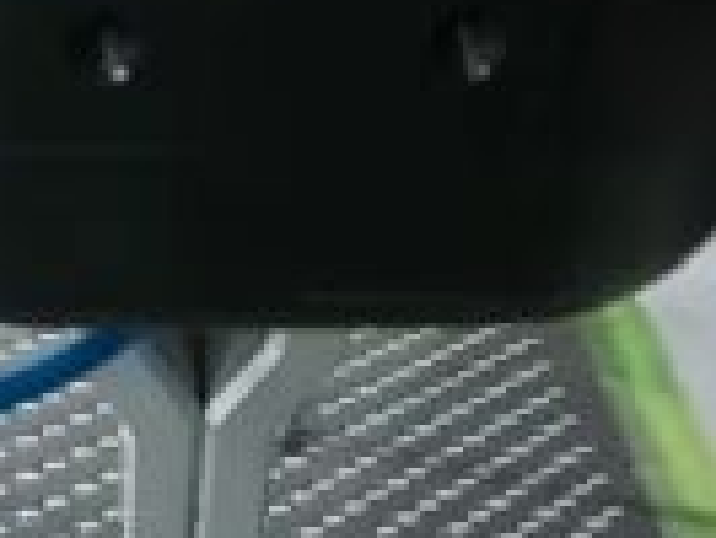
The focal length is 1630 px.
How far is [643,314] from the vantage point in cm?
81.0

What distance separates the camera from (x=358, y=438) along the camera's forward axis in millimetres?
618

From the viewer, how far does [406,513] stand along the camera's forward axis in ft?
1.91

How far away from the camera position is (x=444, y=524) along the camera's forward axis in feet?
1.93

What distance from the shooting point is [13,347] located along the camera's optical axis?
0.59 m

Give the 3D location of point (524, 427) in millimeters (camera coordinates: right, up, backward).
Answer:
(66, -64, -669)

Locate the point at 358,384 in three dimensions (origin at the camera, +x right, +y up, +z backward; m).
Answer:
(0.000, -0.046, -0.654)

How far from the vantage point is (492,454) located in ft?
2.11

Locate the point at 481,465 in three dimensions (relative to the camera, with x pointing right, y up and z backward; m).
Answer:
(0.047, -0.075, -0.632)

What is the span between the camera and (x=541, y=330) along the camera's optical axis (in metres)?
0.76

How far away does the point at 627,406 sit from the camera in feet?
2.36

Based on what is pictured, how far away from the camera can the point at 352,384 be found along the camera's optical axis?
0.65m
